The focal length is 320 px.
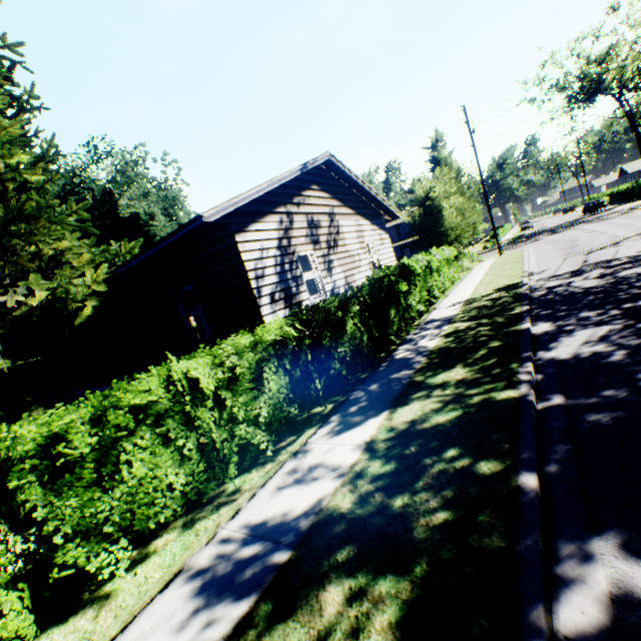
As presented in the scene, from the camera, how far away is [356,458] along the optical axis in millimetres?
4441

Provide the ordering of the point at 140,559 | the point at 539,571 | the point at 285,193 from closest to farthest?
the point at 539,571 < the point at 140,559 < the point at 285,193

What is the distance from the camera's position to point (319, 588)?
271cm

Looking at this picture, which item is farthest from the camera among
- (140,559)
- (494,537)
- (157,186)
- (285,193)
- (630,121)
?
(630,121)

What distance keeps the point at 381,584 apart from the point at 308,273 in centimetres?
1700

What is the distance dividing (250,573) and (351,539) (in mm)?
1022

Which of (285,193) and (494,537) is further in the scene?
(285,193)

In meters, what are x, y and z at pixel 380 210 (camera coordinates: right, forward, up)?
(2.92, 15.69, 5.37)

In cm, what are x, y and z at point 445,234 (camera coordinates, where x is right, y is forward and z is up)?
(728, 1872, 500)

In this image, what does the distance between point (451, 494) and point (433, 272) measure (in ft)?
42.2

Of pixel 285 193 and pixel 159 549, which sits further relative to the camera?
pixel 285 193

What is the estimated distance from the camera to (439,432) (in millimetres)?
4410

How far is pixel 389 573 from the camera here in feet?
8.70

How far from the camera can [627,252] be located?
12367 mm

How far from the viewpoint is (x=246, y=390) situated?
217 inches

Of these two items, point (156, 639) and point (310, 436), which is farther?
point (310, 436)

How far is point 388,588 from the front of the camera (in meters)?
2.53

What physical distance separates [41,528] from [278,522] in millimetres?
2625

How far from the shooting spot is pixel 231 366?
5.16m

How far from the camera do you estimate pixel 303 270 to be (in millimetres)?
18953

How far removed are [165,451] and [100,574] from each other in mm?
1337

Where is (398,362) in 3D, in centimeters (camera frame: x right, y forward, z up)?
(192, 793, -103)

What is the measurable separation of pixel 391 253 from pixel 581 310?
358 inches
